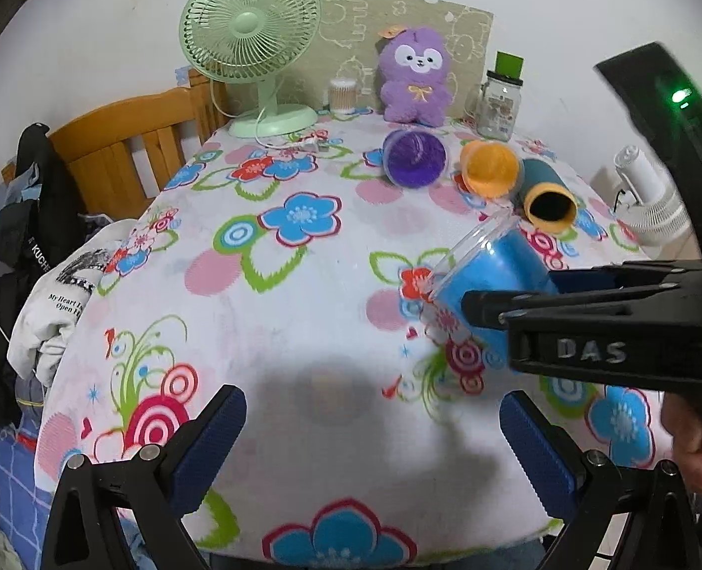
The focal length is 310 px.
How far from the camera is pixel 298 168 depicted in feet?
1.262

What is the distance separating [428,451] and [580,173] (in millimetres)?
922

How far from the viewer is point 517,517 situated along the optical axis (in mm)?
119

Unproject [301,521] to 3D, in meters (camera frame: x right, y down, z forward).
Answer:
(-0.029, 0.125, 0.126)

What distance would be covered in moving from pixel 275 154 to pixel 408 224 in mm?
251

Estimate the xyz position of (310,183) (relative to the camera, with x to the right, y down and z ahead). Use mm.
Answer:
(-49, -123, 353)

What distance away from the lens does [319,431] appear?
163 millimetres

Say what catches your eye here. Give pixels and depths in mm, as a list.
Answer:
- blue cup (487,271): 149 mm
- tablecloth (293,301): 230 mm

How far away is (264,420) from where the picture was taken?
0.167m

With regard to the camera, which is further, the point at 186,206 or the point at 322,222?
the point at 186,206

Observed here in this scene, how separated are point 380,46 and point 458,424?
67.3 cm

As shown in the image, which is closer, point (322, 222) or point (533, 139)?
point (322, 222)

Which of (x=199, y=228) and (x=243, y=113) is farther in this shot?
(x=243, y=113)

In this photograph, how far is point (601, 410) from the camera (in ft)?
0.515

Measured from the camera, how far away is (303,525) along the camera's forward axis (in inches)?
4.88

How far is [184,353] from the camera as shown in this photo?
195 mm

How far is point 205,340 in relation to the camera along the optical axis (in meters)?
0.204

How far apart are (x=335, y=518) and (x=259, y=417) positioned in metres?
0.075
